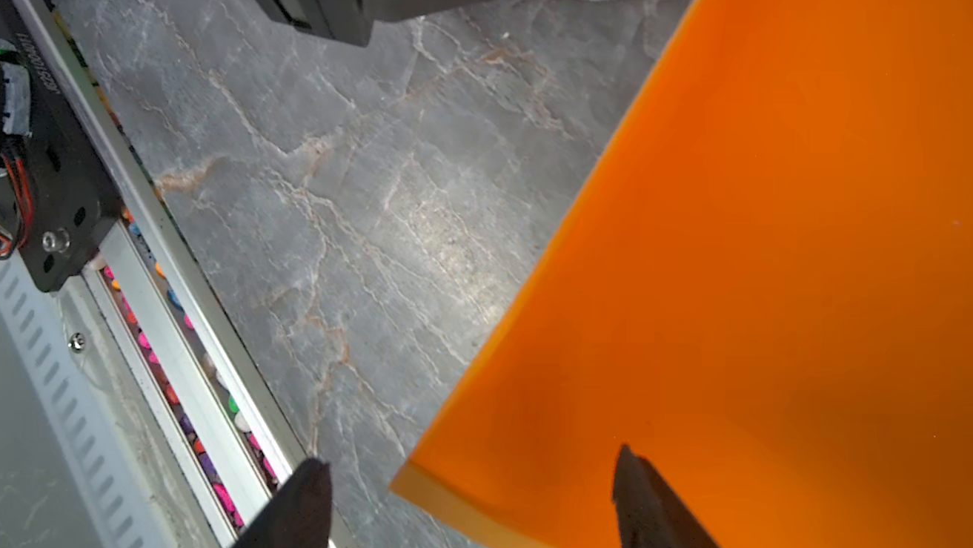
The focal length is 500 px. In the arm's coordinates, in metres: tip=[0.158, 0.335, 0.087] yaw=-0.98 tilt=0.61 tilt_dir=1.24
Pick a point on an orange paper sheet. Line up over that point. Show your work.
Orange paper sheet: at (931, 491)
Going straight down, the gripper lands at: (556, 366)
Offset right in the picture ≈ 0.097 m
Offset up in the picture ≈ -0.019 m
Picture right, in the arm's axes = (cos(yaw), sin(yaw)) = (cos(-0.98), sin(-0.98)) = (0.557, -0.830)
Picture up, in the arm's axes = (-sin(yaw), cos(yaw)) = (0.830, 0.557)
Move = offset right × picture right + offset up × picture up = 0.097 × (0.557, -0.830) + (-0.019) × (0.830, 0.557) = (0.038, -0.091) m
Target = tip + move = (0.158, 0.335) + (0.038, -0.091) = (0.196, 0.244) m
Length of the move = √(0.038² + (-0.091)²) = 0.099 m
Lined up before the move (within 0.02 m)? 0.099 ≥ 0.02, so no
